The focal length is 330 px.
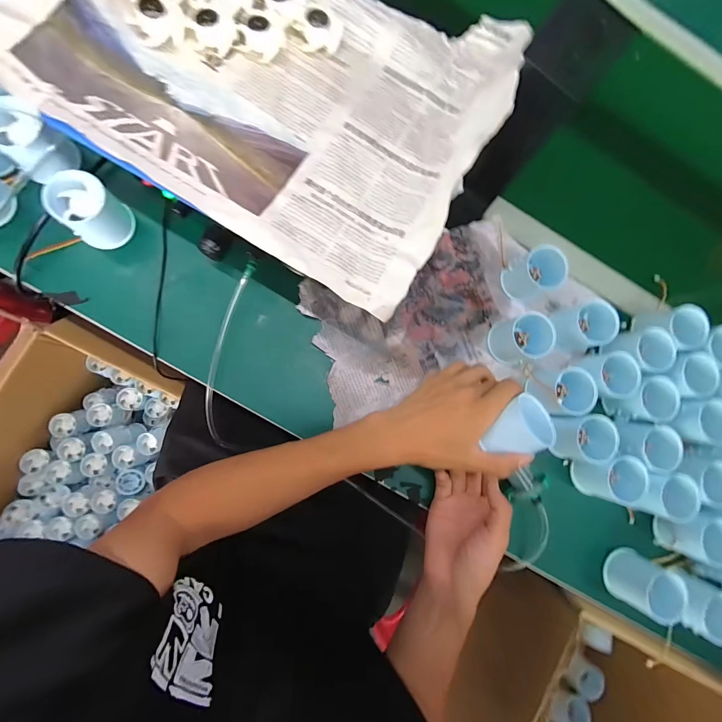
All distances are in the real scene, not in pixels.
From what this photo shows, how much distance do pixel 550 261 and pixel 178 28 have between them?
16.99 inches

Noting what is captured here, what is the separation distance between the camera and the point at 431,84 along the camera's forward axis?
0.328 meters

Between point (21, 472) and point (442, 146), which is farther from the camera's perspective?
point (21, 472)

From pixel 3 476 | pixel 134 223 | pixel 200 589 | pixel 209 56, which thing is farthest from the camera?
pixel 3 476

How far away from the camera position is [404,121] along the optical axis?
0.323 meters

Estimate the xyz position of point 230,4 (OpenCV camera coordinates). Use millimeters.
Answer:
(-118, -324, 297)

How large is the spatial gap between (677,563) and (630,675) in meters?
0.324

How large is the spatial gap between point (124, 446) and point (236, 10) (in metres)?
0.814

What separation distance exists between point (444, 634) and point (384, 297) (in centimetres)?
31.7

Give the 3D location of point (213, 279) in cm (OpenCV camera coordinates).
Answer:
(-16.9, -9.4, 37.4)

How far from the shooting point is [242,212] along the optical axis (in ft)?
0.915

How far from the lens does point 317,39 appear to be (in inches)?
12.26

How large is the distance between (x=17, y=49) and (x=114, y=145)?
3.67 inches

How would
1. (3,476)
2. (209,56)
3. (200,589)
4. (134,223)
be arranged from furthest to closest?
(3,476), (134,223), (209,56), (200,589)

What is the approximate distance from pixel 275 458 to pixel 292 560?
0.224m

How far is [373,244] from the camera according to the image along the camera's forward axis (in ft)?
0.978

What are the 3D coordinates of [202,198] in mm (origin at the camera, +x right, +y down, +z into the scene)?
(-133, -136, 273)

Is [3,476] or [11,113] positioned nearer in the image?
[11,113]

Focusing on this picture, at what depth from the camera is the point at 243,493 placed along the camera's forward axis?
12.44 inches

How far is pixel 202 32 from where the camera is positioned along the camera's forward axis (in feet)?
0.970

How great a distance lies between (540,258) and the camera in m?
0.380

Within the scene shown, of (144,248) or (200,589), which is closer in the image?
(200,589)

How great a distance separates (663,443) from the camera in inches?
14.40
